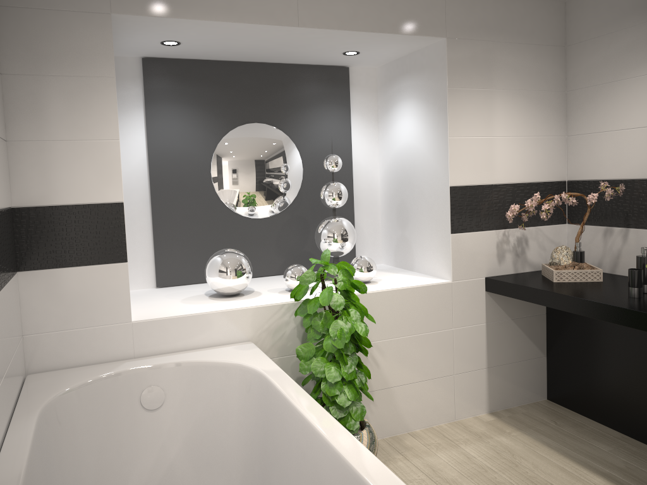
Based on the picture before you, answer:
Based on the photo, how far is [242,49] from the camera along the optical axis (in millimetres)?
3258

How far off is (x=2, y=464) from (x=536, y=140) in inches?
124

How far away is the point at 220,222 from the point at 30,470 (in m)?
2.06

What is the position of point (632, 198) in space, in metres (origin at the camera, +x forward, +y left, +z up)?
(3.16, -1.74, 0.14)

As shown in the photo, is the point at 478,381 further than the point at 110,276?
Yes

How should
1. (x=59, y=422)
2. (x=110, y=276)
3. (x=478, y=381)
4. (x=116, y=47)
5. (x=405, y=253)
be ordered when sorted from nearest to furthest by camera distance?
(x=59, y=422), (x=110, y=276), (x=116, y=47), (x=478, y=381), (x=405, y=253)

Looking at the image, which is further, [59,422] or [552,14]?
[552,14]

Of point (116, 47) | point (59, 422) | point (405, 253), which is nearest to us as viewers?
point (59, 422)

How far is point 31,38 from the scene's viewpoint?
7.82 feet

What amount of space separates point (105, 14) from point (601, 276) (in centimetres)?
286

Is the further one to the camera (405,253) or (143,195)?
(405,253)

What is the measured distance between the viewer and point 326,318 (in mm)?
2633

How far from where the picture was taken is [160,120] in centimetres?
339

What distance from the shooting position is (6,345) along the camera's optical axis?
199cm

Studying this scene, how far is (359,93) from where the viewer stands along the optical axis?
3918 millimetres

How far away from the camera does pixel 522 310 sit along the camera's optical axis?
3.50 metres

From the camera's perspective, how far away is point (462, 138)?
3256mm

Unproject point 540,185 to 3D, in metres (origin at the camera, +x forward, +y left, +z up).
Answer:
(3.50, -1.36, 0.24)

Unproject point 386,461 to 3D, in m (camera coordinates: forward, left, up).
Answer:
(2.91, -0.33, -1.23)

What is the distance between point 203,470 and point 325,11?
2300 millimetres

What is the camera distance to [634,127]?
10.2 feet

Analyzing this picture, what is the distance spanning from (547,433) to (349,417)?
1.27 metres

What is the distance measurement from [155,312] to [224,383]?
0.54 meters
